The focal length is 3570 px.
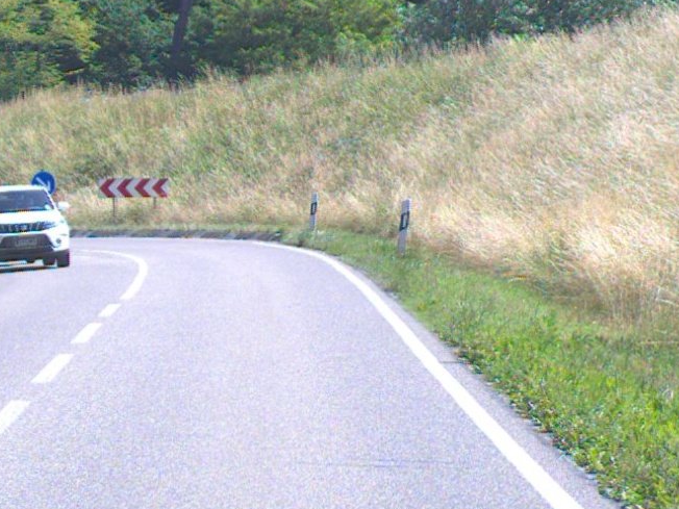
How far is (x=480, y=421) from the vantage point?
68.0ft

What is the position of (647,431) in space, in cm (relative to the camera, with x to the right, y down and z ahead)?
(159, 91, 1847)

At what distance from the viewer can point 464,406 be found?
22012 millimetres

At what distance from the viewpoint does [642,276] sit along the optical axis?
35931mm

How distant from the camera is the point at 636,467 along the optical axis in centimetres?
1713

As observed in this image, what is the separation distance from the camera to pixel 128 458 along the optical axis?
59.6 ft

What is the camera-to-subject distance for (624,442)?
18385mm

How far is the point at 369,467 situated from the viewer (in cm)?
1757

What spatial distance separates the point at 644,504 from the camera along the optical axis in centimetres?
1584

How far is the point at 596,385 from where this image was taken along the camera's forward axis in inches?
828
